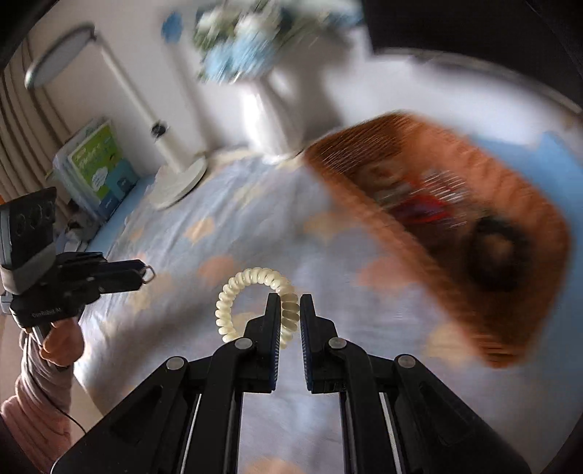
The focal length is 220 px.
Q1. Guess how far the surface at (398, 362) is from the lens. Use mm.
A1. Roughly 63 mm

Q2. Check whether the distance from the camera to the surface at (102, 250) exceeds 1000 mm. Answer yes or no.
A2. No

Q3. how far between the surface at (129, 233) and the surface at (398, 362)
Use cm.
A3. Roughly 52.5 cm

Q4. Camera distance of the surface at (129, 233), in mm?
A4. Roughly 403 mm

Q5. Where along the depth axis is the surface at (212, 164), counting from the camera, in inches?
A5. Roughly 17.7 in

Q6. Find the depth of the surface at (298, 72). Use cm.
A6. Roughly 31.1 cm

